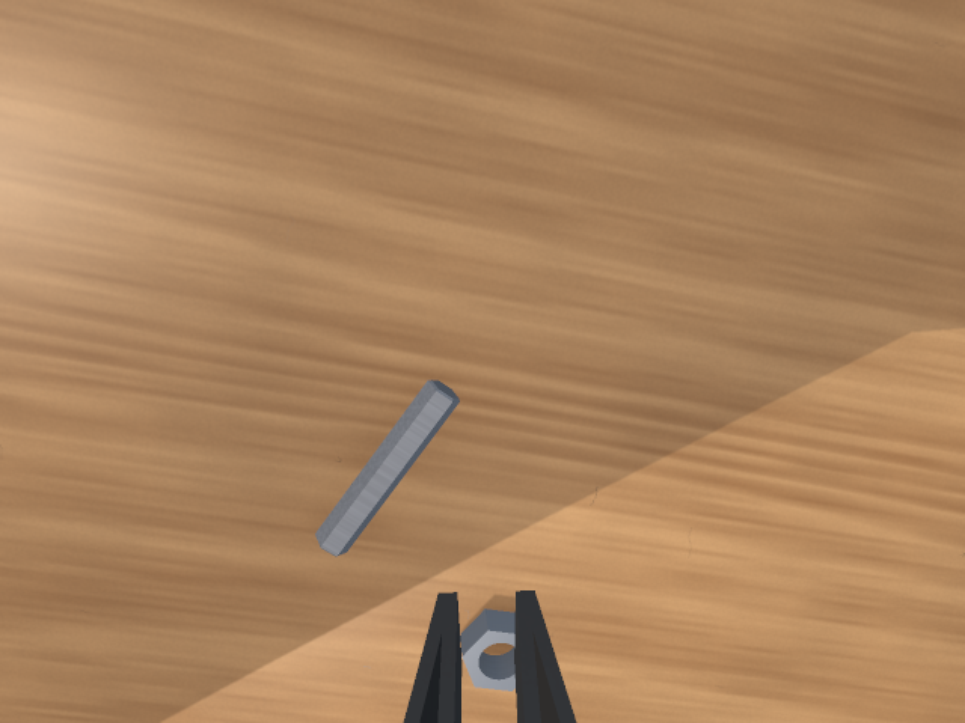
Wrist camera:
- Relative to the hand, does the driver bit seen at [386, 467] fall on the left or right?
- Left
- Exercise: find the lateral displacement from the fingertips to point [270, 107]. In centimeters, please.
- 4.1 centimeters left
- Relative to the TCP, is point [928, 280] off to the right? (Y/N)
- Y
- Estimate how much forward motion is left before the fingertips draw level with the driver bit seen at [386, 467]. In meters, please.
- Approximately 0.047 meters
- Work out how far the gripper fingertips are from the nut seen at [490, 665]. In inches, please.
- Approximately 2.9 inches
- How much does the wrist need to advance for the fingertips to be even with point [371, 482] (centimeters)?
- Approximately 4.5 centimeters
